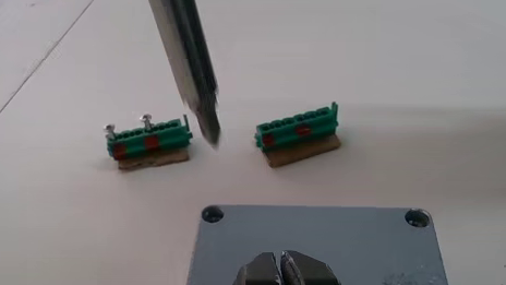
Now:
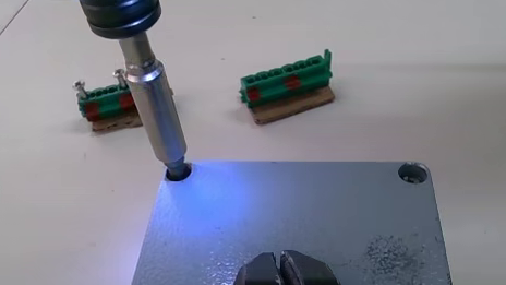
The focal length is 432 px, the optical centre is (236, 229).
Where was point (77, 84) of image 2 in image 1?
[108, 127]
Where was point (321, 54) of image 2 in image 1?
[328, 106]
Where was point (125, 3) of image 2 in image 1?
moved
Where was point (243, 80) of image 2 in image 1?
[259, 127]
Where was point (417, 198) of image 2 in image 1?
[421, 240]
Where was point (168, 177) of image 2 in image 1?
[203, 218]
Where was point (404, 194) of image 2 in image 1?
[409, 237]
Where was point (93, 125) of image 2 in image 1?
[119, 163]
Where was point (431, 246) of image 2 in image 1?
[436, 283]
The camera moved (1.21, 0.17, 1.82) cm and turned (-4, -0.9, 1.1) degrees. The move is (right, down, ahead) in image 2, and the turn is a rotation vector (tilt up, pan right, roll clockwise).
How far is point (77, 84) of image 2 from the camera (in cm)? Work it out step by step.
Match in image 1: (108, 127)
Lens distortion: small
Without the rotation = (108, 127) rotated by (4, 0.9, -1.1) degrees = (111, 98)
Shift in x = 111 - 77 = 34 px
Pixels from centre = 111 - 236 = -125 px
Depth = (focal length * move right - pixels from centre * move ahead) / shift = (432 * 1.21 - (-125) * 1.82) / 34 = (522.72 - (-227.5)) / 34 = 750.22 / 34 = 22.1 cm
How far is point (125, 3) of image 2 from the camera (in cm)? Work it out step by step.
Match in image 1: it moved, so can't triangulate
Depth by eye ~ 8.1 cm
